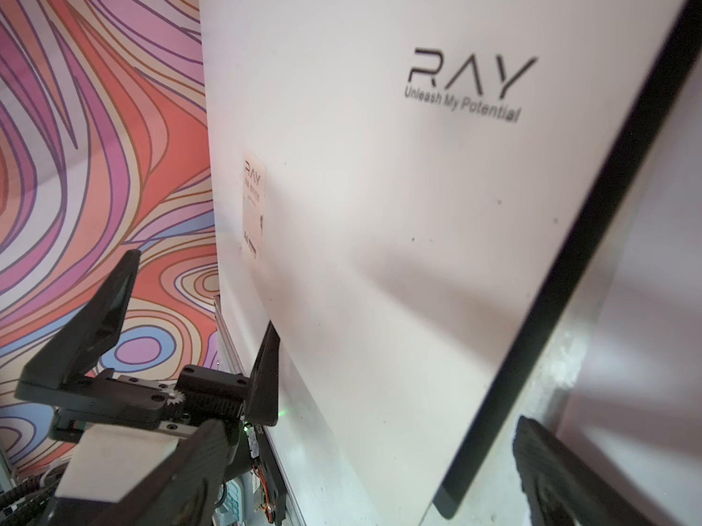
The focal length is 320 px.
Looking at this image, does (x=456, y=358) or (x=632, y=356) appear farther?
(x=456, y=358)

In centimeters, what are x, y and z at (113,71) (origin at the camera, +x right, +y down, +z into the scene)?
(-34.2, -26.1, 47.3)

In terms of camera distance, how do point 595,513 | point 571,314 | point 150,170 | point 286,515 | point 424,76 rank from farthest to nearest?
point 150,170 → point 286,515 → point 424,76 → point 571,314 → point 595,513

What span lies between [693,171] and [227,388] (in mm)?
268

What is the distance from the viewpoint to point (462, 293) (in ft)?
0.35

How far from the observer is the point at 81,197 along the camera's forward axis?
1.675 feet

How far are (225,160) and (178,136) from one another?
188mm

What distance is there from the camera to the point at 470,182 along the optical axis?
0.10 meters

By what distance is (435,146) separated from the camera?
10.3cm

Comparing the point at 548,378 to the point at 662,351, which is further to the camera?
the point at 548,378

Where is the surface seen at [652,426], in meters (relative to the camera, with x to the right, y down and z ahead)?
(0.070, 0.035, 0.070)

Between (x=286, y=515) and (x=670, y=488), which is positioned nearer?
(x=670, y=488)

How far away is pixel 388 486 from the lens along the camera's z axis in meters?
0.16

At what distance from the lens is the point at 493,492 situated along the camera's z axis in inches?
4.42

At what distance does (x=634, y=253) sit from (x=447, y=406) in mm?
81

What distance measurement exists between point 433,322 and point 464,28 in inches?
3.54

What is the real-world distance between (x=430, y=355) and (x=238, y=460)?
1.342ft

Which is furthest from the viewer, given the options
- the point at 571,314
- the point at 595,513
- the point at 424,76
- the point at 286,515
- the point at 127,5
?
the point at 127,5

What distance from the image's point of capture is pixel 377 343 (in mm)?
147

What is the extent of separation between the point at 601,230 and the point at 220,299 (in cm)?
67.5

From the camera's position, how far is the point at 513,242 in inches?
3.50

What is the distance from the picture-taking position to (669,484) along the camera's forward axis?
0.227 ft

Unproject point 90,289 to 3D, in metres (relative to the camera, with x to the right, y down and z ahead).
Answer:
(-0.440, 0.041, 0.562)
